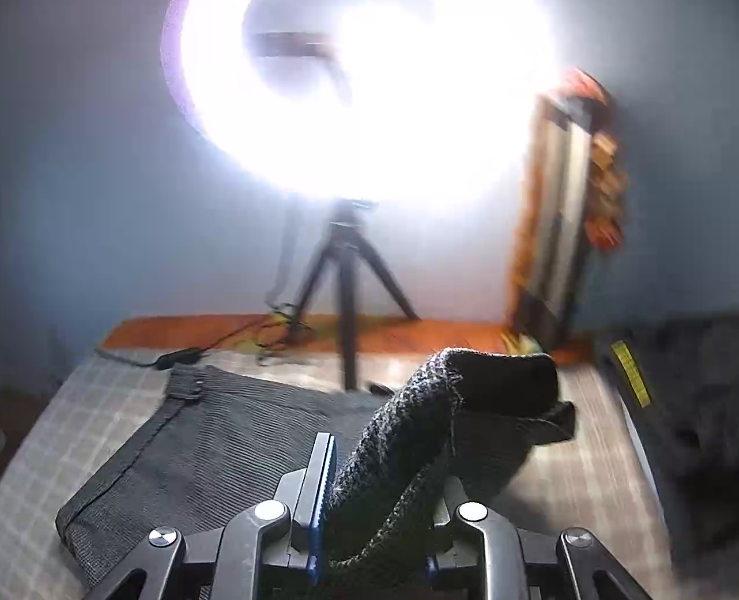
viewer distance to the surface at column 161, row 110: 34.7 cm.
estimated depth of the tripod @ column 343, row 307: 32.9 cm.
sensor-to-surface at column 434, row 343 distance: 41.3 cm.
